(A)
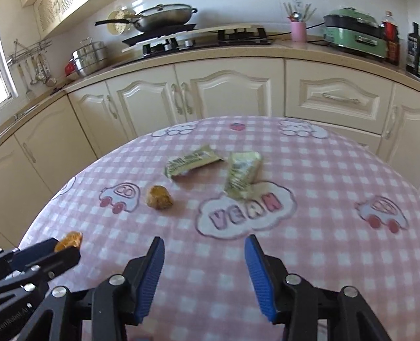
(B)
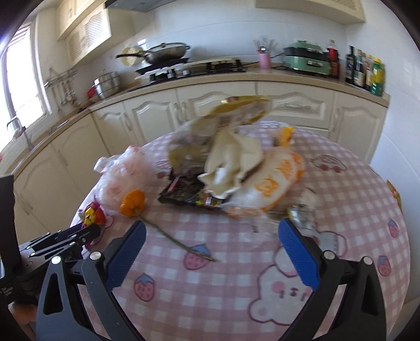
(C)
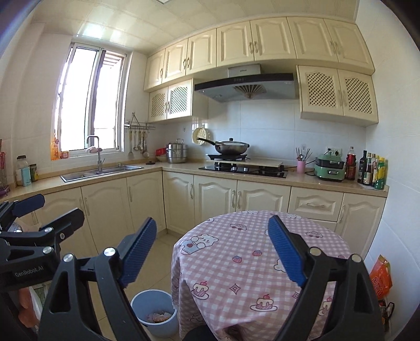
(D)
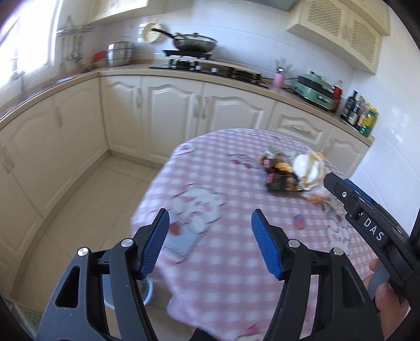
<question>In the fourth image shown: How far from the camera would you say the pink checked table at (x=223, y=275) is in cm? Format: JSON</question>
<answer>{"result_cm": 16.1}</answer>
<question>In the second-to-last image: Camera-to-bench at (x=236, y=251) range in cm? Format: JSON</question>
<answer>{"result_cm": 43.3}</answer>
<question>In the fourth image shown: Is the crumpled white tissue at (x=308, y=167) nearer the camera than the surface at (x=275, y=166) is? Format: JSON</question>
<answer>{"result": true}</answer>
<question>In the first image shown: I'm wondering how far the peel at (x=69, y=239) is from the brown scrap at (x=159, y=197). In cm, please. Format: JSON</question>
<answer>{"result_cm": 9.9}</answer>
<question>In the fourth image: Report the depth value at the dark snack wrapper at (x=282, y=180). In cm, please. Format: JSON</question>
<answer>{"result_cm": 29.1}</answer>
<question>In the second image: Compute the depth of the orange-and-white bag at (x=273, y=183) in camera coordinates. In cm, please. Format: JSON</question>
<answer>{"result_cm": 15.8}</answer>
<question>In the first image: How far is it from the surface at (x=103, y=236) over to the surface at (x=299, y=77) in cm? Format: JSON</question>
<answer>{"result_cm": 68.0}</answer>
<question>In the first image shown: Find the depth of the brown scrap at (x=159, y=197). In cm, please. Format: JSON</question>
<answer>{"result_cm": 19.4}</answer>
